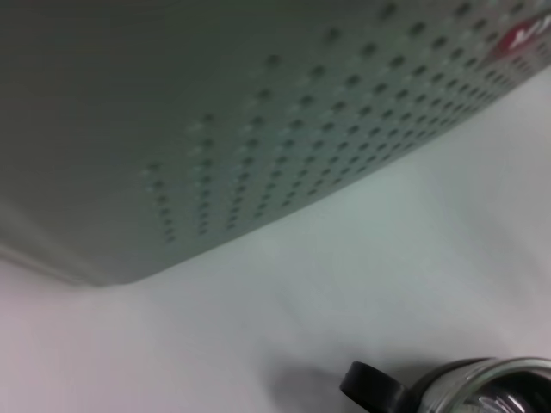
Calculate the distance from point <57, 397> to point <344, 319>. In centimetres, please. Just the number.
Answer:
11.1
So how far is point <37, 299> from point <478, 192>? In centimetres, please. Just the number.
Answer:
18.9
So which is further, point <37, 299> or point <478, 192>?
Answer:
point <478, 192>
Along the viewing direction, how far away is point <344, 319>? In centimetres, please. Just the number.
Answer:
21.2
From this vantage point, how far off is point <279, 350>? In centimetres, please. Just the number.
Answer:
20.5
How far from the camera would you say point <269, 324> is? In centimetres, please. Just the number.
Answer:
20.8
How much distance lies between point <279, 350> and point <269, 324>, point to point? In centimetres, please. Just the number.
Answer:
1.1
